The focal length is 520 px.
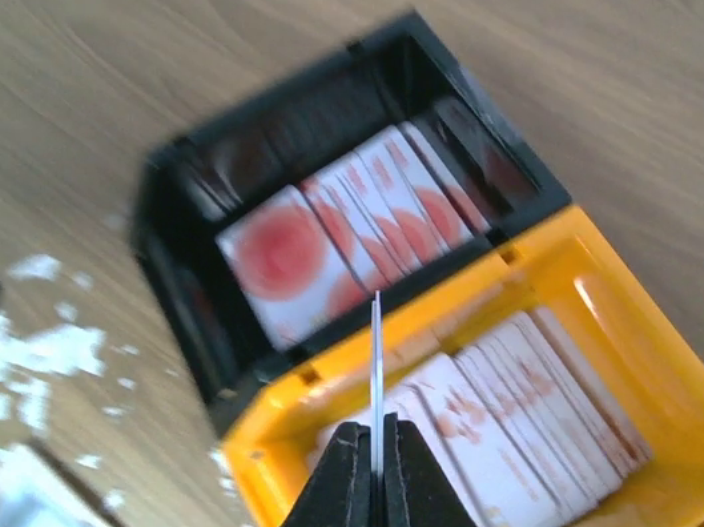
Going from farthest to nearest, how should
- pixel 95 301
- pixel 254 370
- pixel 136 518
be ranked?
pixel 95 301, pixel 136 518, pixel 254 370

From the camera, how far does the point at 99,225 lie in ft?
1.042

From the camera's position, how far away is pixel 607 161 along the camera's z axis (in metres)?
0.289

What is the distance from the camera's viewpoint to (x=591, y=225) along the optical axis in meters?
0.198

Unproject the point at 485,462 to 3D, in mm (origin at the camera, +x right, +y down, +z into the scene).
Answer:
(60, 90, 231)

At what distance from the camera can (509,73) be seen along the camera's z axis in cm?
31.6

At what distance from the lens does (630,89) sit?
0.302 meters

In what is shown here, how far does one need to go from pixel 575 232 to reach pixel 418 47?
0.111 m

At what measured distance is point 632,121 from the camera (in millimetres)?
295

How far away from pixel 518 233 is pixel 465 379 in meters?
0.082

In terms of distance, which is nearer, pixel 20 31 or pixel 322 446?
pixel 322 446

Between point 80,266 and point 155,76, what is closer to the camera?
point 80,266

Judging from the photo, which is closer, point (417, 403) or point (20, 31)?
point (417, 403)

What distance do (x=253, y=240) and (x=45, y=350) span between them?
0.133m

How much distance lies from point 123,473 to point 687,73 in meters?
0.387

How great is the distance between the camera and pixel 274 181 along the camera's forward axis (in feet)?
0.959

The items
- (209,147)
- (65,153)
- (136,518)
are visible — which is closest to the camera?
(209,147)

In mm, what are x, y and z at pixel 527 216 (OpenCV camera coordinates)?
(69, -19, 202)

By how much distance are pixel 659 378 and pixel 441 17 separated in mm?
254

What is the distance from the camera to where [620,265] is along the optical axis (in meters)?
0.193

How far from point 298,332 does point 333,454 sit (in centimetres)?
19.5

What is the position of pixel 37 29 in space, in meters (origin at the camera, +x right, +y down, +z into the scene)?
(-0.221, -0.164, 0.376)

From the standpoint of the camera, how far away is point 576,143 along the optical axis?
295 mm
